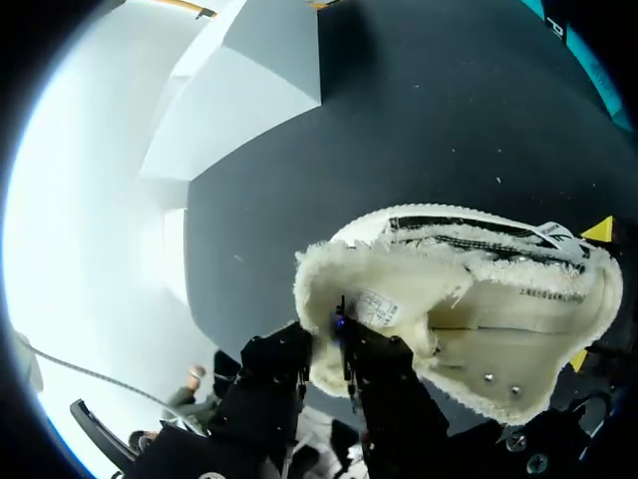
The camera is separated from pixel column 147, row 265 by 36.9 inches.
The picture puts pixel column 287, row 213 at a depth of 9.4 inches.
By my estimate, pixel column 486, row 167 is 4.9 inches from the camera.
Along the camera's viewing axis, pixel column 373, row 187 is 7.2 inches out.
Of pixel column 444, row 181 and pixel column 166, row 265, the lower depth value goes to pixel column 444, row 181.
